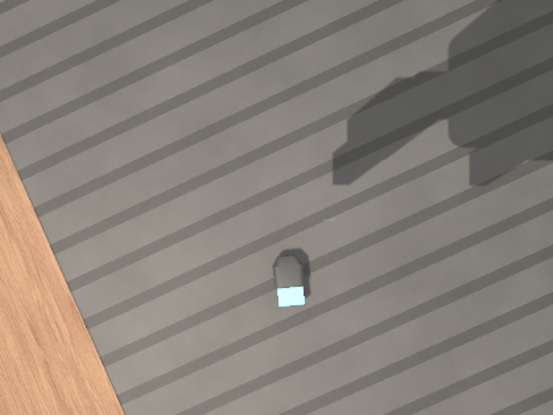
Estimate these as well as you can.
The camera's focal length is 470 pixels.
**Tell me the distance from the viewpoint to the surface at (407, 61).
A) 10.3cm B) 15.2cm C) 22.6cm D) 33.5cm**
D

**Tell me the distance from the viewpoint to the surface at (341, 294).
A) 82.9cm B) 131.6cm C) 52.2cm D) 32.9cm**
D

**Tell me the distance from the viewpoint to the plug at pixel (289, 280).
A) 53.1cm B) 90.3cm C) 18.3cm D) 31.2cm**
D

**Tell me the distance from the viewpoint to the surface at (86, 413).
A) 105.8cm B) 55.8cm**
A

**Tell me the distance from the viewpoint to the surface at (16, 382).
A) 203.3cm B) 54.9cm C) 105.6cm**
C

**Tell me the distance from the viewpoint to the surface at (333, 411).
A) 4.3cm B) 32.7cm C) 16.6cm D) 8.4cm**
B

